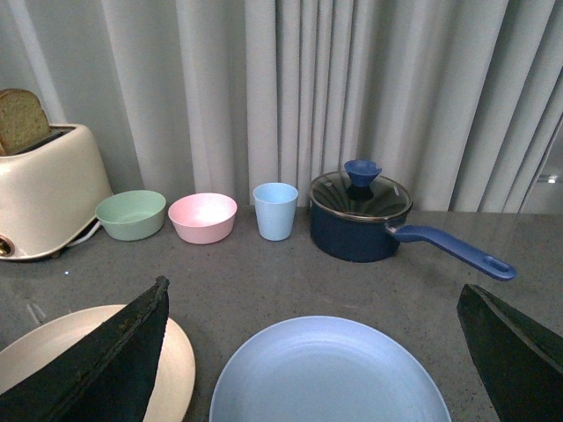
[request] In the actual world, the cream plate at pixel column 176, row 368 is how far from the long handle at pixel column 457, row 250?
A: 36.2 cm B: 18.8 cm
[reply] A
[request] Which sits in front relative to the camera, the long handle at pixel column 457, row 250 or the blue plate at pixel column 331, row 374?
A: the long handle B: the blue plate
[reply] B
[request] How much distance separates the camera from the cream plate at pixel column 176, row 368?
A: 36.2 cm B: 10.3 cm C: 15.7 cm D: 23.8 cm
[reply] A
